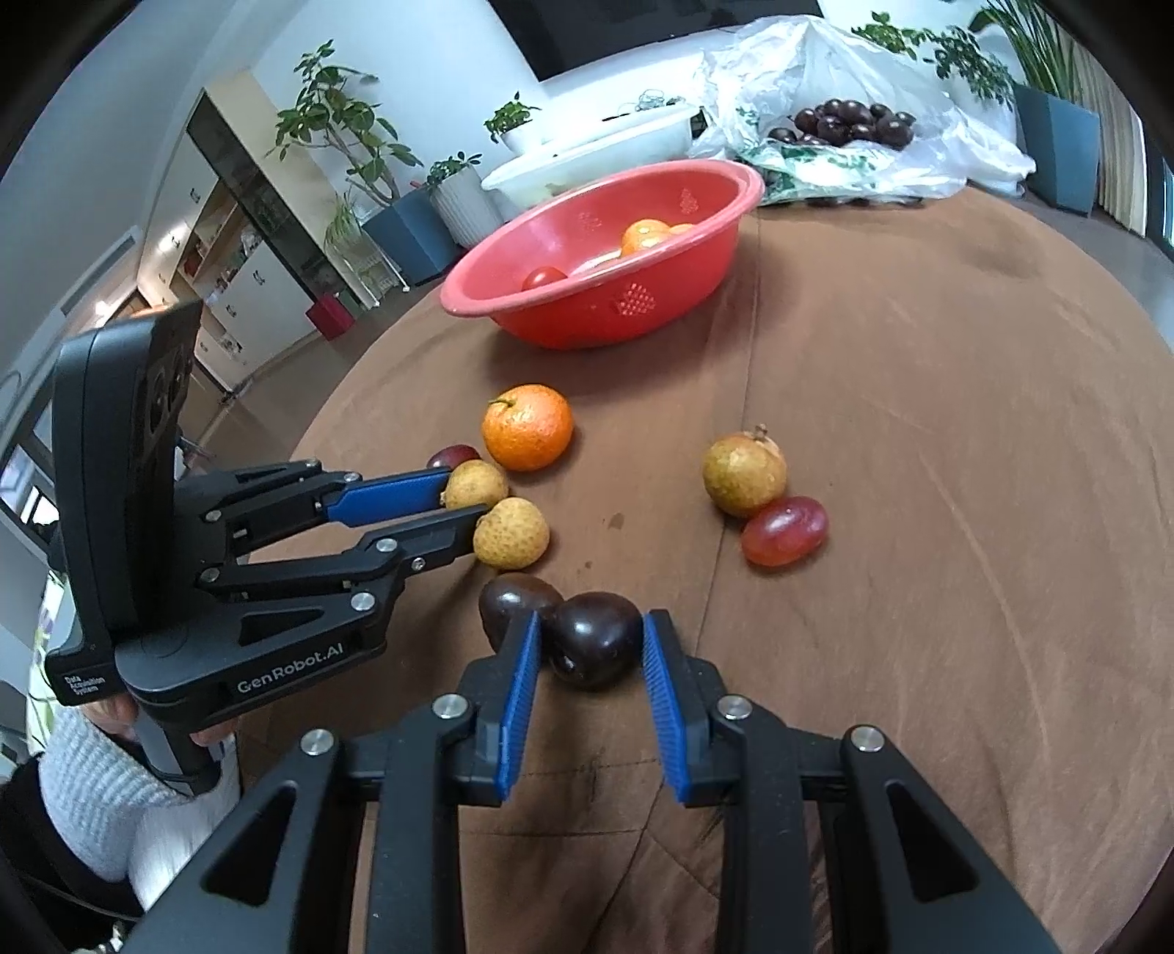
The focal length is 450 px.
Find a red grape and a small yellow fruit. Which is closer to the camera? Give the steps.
Red grape: at (789, 528), depth ≈ 11.8 cm
Small yellow fruit: at (511, 534), depth ≈ 15.3 cm
Compare the depths: 11.8 < 15.3
Closer to the camera: red grape
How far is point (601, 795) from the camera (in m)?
0.107
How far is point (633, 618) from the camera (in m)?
0.123
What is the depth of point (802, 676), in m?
0.105
